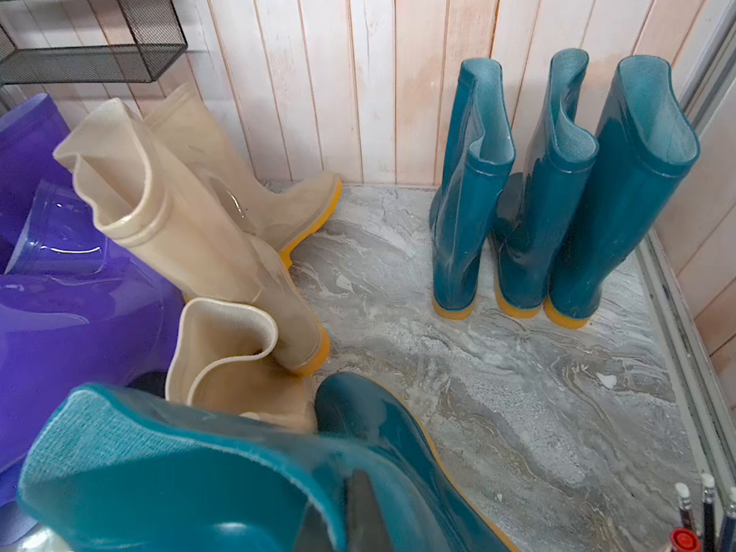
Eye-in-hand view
Camera-to-spot at pixel <452, 88> range? Answer in mm. No need to be exact.
Answer:
638 mm
How much distance separates the camera from the spot at pixel <435, 131>? Answer in mm. No need to be exact.
Answer:
695 mm
Which one is more in the foreground, the spot at pixel <19, 145> or the spot at pixel <712, 146>?
Answer:
The spot at pixel <19, 145>
Depth to the spot at pixel <11, 211>, please. Answer in mm. No need to be exact.
Answer:
461 mm
